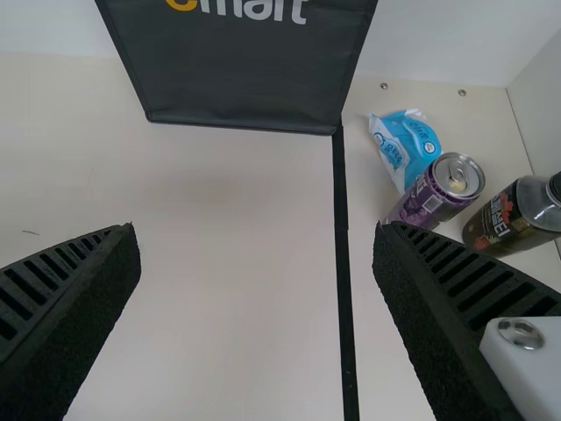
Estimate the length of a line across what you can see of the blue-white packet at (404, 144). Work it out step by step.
Real span ≈ 7.8 cm
Opposite edges: (381, 156), (432, 131)
Span in pixels = √((432 − 381)² + (156 − 131)²) = 57 px
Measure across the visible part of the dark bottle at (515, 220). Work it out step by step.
Real span ≈ 7.7 cm
Opposite edges: (506, 187), (524, 250)
Span in pixels = √((524 − 506)² + (250 − 187)²) = 66 px
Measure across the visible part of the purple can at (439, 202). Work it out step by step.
Real span ≈ 5.4 cm
Opposite edges: (416, 178), (453, 216)
Span in pixels = √((453 − 416)² + (216 − 178)²) = 53 px
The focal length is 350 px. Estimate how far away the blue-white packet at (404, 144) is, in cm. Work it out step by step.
Distance from the camera = focal length × real span ÷ span in pixels = 350 × 7.8 ÷ 57 = 47.9 cm
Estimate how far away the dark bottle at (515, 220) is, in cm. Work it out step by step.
Distance from the camera = focal length × real span ÷ span in pixels = 350 × 7.7 ÷ 66 = 40.8 cm
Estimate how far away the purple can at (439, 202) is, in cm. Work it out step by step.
Distance from the camera = focal length × real span ÷ span in pixels = 350 × 5.4 ÷ 53 = 35.7 cm
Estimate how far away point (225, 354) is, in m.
0.392
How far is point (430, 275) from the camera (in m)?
0.084
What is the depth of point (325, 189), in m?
0.492
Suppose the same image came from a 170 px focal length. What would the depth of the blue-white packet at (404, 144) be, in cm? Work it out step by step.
Distance from the camera = focal length × real span ÷ span in pixels = 170 × 7.8 ÷ 57 = 23.3 cm
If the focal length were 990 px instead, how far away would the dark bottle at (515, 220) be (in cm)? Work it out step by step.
Distance from the camera = focal length × real span ÷ span in pixels = 990 × 7.7 ÷ 66 = 115.5 cm
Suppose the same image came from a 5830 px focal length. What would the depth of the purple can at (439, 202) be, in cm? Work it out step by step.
Distance from the camera = focal length × real span ÷ span in pixels = 5830 × 5.4 ÷ 53 = 594.0 cm
